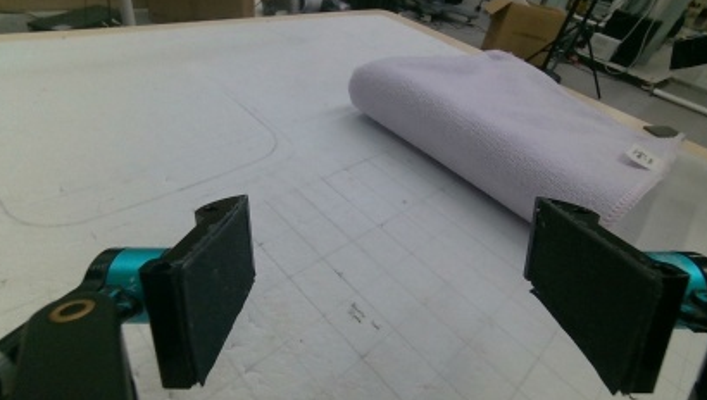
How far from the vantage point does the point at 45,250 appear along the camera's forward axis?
15.6 cm

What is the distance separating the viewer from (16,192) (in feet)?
0.582

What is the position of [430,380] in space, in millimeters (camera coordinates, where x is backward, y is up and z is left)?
(-143, -69, -29)

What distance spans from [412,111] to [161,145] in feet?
0.516

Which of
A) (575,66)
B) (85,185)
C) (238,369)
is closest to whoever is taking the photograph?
(238,369)

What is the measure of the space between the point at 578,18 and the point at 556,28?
1.132ft

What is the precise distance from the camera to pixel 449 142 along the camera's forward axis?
0.761ft

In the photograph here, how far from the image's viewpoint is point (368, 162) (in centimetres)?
24.7

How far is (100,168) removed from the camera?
199mm

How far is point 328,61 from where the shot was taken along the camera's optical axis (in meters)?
0.371

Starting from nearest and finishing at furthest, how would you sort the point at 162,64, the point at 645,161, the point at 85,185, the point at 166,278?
the point at 166,278 < the point at 85,185 < the point at 645,161 < the point at 162,64

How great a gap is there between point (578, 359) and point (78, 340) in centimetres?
18.1

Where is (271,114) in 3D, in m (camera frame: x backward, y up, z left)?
(-0.273, 0.062, 0.060)

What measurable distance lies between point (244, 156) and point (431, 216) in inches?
4.67

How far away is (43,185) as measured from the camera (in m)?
0.183

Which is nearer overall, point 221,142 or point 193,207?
point 193,207

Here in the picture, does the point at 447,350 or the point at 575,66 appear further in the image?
the point at 575,66

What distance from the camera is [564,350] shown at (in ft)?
0.534

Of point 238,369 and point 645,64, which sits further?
point 645,64

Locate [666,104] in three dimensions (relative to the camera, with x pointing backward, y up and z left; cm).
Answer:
(-251.4, 64.9, -212.0)

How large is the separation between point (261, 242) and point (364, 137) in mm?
123

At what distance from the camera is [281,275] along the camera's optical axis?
0.167m

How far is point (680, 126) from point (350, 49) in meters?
2.697
